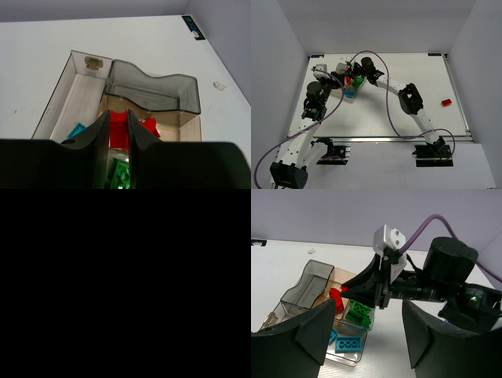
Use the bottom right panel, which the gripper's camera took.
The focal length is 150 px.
Operator: How far are the pincers' tips from the tray at column 310, row 281? Tell me briefly.
Robot: The distance separating the tray at column 310, row 281 from the fingertips is 0.403 m.
